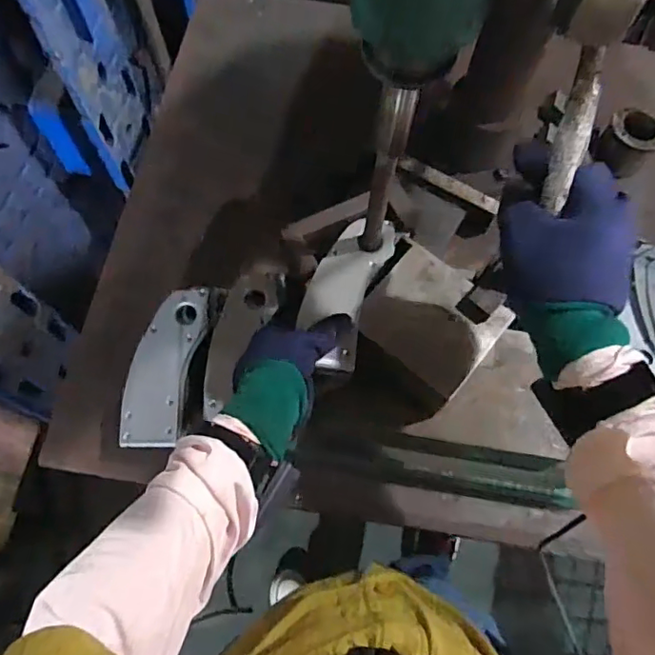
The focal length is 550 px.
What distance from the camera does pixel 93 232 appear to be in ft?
3.609

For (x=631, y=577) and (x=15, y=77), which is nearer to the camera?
(x=631, y=577)

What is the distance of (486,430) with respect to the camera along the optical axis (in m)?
0.594

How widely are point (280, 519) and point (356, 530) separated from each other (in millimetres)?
212

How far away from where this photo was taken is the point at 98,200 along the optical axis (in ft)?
3.546

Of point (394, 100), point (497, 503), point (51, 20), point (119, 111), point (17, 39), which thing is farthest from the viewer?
point (119, 111)

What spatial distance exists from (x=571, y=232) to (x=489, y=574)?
3.500 feet

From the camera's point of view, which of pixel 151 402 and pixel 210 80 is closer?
pixel 151 402

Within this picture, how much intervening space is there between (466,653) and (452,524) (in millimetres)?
250

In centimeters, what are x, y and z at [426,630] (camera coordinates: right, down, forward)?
(6.9, 21.1, 38.0)

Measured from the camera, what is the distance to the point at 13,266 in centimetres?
92.8

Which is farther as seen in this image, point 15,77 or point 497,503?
point 15,77

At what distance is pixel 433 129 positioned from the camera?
669 mm

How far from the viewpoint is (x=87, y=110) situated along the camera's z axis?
83.8cm

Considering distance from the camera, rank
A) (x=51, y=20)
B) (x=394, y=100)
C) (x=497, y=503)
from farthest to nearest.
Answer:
(x=51, y=20), (x=497, y=503), (x=394, y=100)

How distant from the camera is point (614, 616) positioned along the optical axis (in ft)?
1.145

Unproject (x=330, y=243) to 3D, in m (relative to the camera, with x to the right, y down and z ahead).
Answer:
(0.003, -0.087, 0.565)

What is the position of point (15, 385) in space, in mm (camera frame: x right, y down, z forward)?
(-461, 85, 809)

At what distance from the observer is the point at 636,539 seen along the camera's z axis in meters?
0.332

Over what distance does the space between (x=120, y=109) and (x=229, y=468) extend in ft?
2.448

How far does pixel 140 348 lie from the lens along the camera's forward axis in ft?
1.946

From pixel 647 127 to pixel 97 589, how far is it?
2.657ft

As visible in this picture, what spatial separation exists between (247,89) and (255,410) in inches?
22.57
